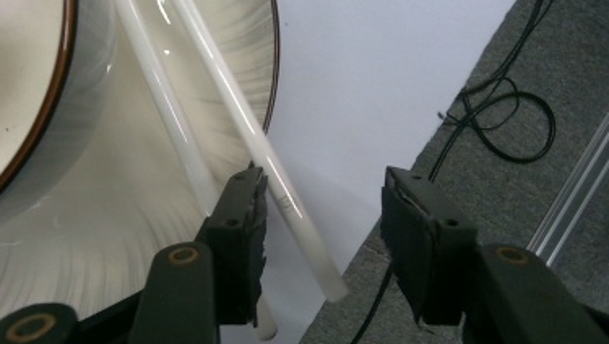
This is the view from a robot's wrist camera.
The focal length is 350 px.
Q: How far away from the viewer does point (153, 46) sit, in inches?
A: 4.9
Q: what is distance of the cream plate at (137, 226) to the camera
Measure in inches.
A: 4.9
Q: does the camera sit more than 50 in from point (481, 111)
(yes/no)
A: no
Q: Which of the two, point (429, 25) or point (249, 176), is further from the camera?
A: point (429, 25)
